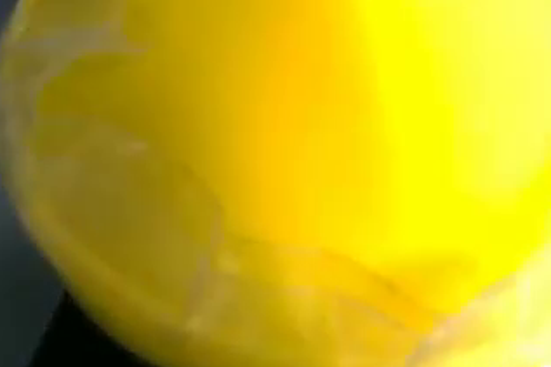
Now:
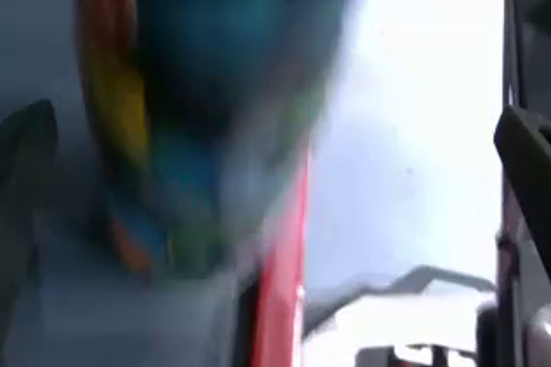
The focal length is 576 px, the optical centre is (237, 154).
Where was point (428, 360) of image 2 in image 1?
out of view
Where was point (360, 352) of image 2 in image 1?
out of view
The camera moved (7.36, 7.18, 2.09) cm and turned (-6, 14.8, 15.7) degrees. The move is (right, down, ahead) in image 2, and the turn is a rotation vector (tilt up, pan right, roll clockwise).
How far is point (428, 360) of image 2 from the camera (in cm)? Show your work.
Same point in image 1: out of view, so can't triangulate
Estimated depth ~ 94.3 cm
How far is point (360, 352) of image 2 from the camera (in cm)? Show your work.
Same point in image 1: out of view, so can't triangulate
Estimated depth ~ 92.1 cm
